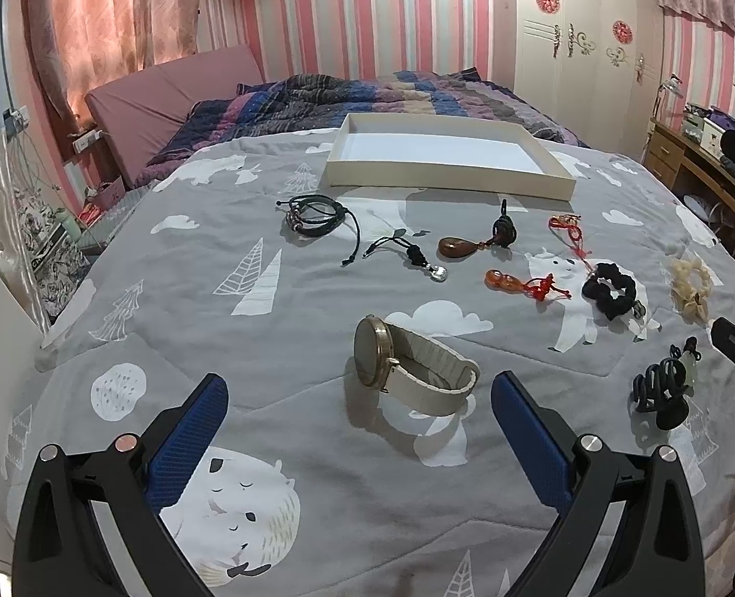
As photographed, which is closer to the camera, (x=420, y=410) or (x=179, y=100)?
(x=420, y=410)

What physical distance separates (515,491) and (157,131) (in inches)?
75.56

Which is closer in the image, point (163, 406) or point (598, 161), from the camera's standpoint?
point (163, 406)

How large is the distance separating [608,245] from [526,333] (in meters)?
0.201

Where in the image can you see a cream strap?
[410, 366]

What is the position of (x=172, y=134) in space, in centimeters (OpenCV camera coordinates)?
(-109.1, -91.4, 138.3)

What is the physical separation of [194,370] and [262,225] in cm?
17.9

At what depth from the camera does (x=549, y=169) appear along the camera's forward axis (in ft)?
1.314

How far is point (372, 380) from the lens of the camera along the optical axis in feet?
0.607

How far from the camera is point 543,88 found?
185.5 centimetres

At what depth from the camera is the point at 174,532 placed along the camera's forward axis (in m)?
0.125

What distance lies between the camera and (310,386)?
0.658 ft

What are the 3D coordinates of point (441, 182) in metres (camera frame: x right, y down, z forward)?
(0.091, -0.140, 0.366)

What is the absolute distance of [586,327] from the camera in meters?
0.223

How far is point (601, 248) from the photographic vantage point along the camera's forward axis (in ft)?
0.960

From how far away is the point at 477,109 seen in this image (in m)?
1.384

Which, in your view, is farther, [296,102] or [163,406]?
[296,102]

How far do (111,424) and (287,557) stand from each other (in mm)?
161
